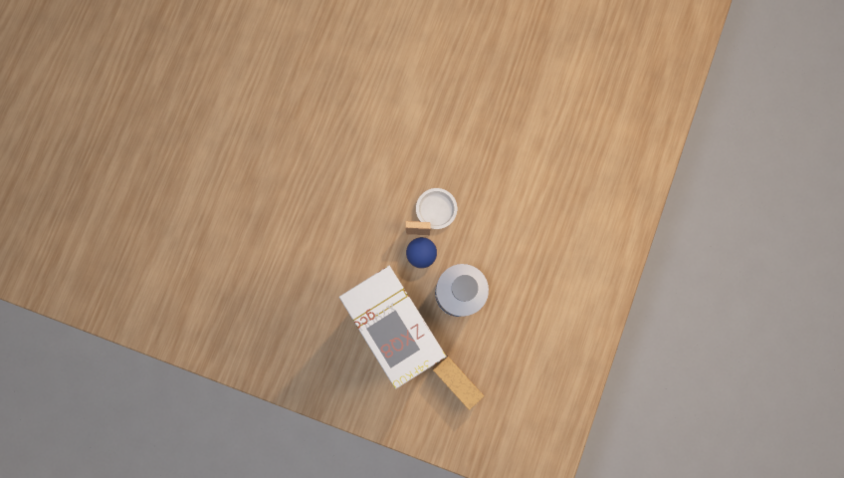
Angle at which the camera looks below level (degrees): 83
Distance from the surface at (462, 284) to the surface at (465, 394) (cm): 17.5
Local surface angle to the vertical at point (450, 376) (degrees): 90
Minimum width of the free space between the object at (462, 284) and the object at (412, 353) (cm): 2.8
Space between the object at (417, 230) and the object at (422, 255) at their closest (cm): 0.6
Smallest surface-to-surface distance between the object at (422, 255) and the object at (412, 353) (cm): 2.6
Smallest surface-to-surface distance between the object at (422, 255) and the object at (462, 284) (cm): 2.1
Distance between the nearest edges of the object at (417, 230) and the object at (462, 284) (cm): 5.7
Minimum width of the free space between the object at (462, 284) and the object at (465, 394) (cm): 5.2
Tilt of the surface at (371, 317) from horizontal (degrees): 0
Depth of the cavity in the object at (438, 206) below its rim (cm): 1.0
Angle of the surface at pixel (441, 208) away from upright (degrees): 90
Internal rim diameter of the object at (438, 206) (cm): 4.8
